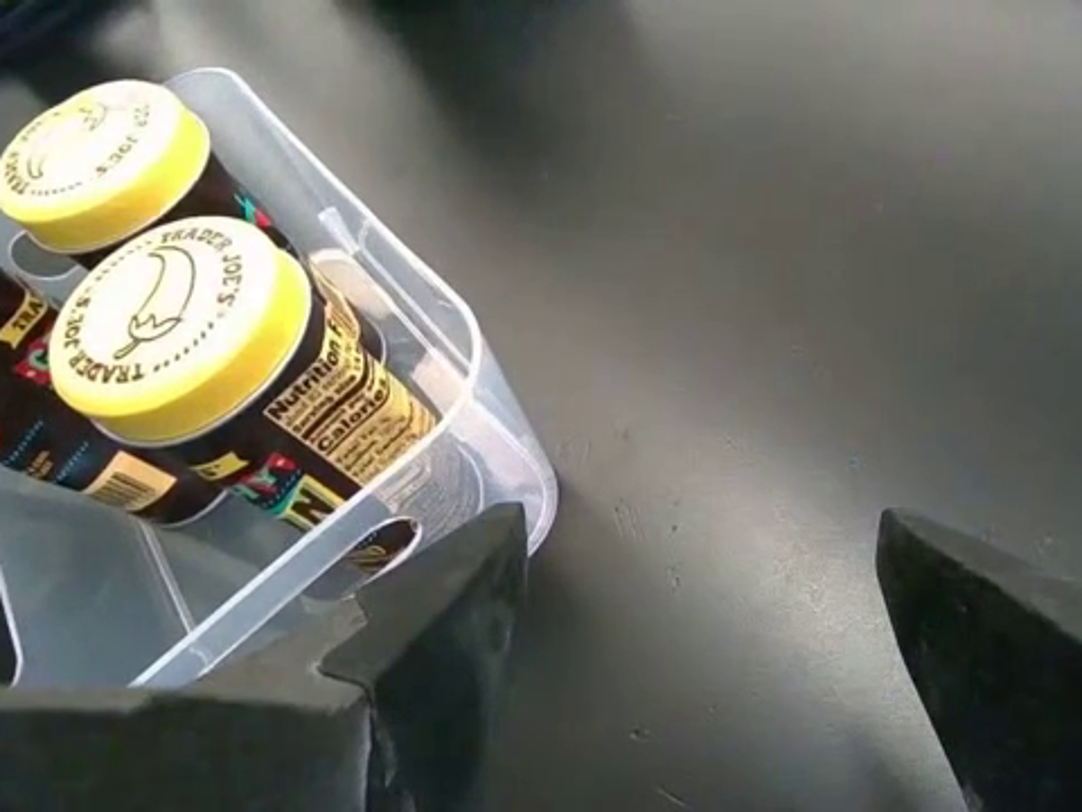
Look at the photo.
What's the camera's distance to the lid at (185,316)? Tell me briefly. In camera coordinates, the lid at (185,316) has a depth of 14.0cm.
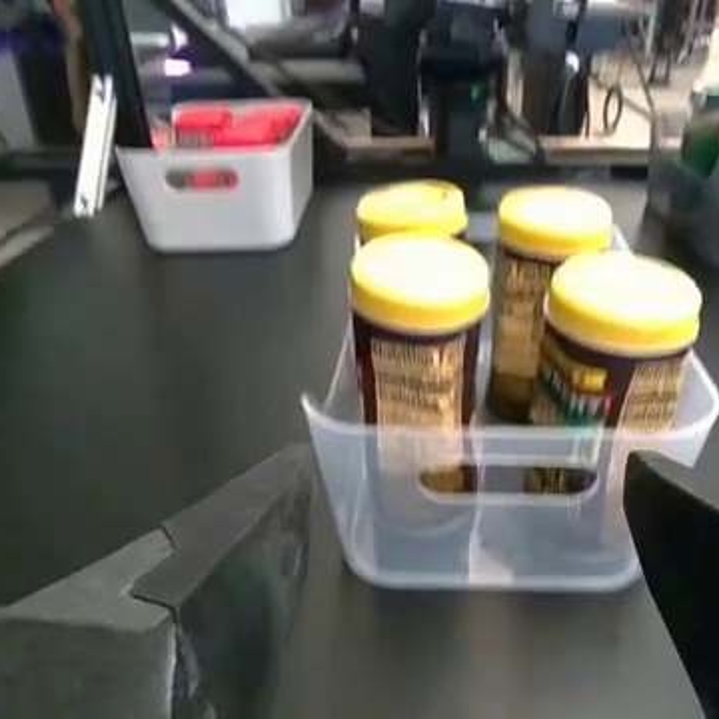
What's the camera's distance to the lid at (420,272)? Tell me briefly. In camera coordinates, the lid at (420,272) has a depth of 23.1cm.
